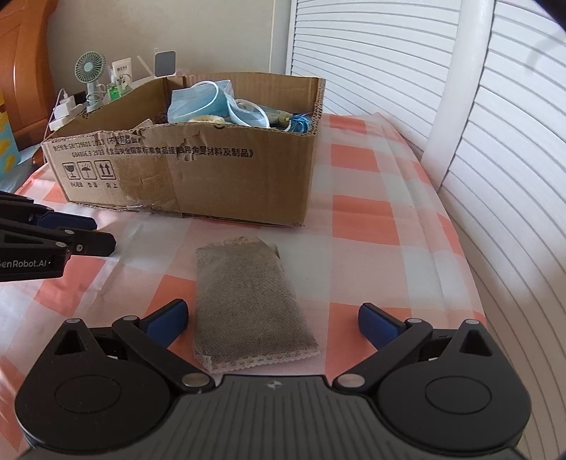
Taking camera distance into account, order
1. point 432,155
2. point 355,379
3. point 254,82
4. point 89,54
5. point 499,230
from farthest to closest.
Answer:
point 89,54
point 254,82
point 432,155
point 499,230
point 355,379

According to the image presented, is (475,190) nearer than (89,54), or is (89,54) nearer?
(475,190)

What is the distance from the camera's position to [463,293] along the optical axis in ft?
0.52

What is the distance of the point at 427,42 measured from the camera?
26.5 centimetres

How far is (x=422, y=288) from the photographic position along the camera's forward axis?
0.16 metres

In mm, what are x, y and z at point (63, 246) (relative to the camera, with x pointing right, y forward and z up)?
(-114, 110, -2)

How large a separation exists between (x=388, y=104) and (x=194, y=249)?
1.440 feet

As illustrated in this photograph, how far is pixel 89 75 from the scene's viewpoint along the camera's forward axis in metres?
0.52

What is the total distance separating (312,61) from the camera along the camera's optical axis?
0.65 meters

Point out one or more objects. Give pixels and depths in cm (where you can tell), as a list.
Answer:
- grey mesh pouch (248, 301)
- small fan (90, 76): 52.3 cm

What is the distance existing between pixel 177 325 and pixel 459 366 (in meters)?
0.12

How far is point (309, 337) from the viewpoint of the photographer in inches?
5.25

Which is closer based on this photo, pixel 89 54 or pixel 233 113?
pixel 233 113

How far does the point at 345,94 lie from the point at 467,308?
0.56 meters

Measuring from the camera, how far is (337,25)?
473mm

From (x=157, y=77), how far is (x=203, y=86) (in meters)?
0.49

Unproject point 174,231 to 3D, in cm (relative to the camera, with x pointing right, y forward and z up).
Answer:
(-7.8, 19.7, 0.9)

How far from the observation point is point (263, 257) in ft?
0.56
